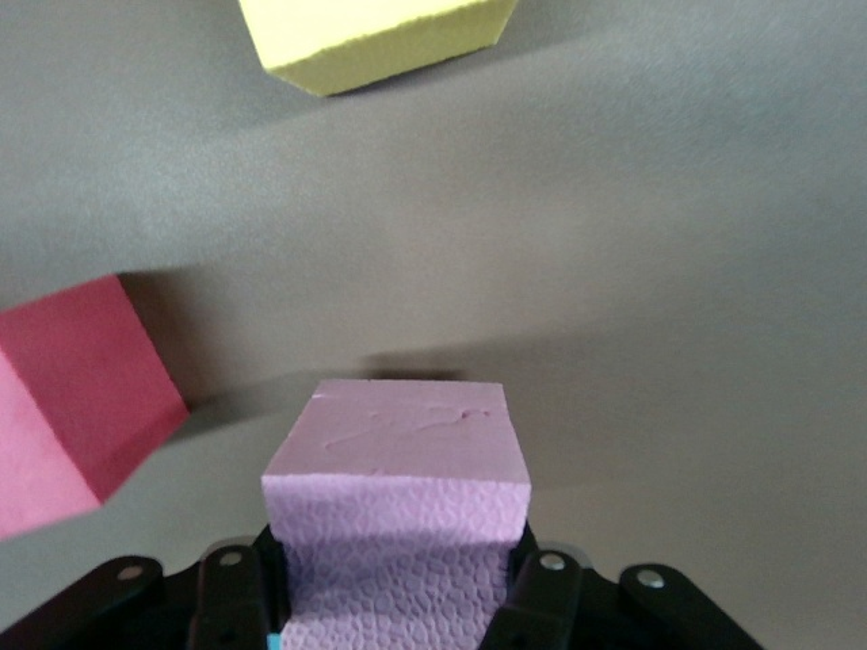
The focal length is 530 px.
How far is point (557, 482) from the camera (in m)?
0.214
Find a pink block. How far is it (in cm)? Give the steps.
Location: (91, 400)
Endpoints: (36, 301), (103, 502)
Size in pixels = √((103 − 36)² + (502 − 301)²) = 212 px
Physical size ≈ 6.2 cm
Depth = focal length × physical size ÷ size in pixels = 530 × 6.2 ÷ 212 = 15.5 cm
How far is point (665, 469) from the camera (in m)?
0.212
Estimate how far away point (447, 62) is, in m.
0.168
